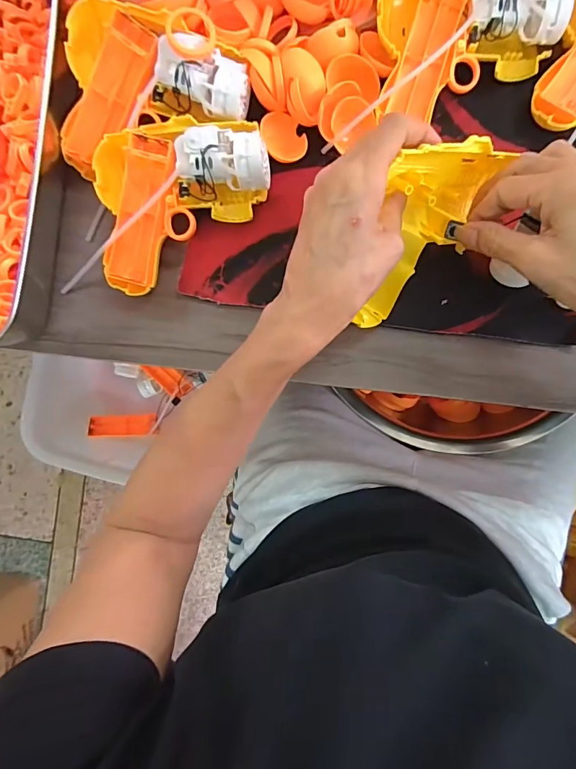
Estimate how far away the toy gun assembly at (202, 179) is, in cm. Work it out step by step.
Edges: (143, 126), (143, 295)
Physical span ≈ 13.3 cm
Span in pixels = 295 - 126 = 169 px
Focal length ≈ 410 px
Depth = focal length * physical span / span in pixels = 410 * 13.3 / 169 = 32.3 cm
